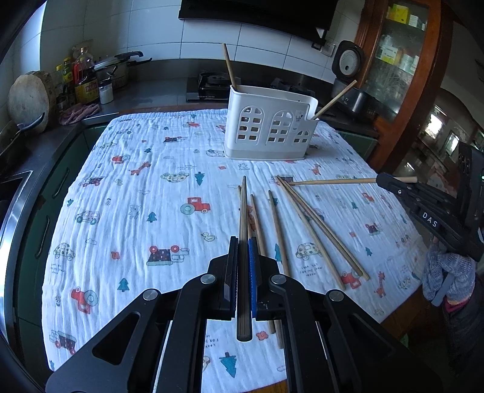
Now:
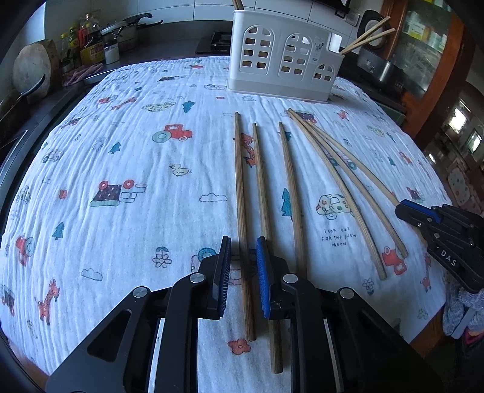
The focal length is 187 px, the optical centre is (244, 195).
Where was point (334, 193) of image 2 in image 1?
[307, 242]
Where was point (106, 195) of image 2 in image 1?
[159, 257]
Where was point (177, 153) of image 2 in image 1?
[203, 224]
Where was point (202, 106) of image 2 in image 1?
[210, 178]
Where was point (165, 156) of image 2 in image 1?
[195, 226]
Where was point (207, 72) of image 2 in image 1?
[205, 133]
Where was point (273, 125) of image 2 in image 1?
[264, 193]
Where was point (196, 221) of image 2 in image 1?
hidden
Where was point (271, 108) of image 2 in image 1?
[261, 175]
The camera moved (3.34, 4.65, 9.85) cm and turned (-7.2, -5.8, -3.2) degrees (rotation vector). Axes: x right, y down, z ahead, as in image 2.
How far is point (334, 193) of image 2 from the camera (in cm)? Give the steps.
Same point in image 1: (307, 242)
Lens distortion: too large to triangulate
Estimated depth ≈ 16.7 cm
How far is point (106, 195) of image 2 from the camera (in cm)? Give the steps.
Same point in image 1: (159, 257)
Lens distortion: too large to triangulate
Estimated depth ≈ 13.4 cm
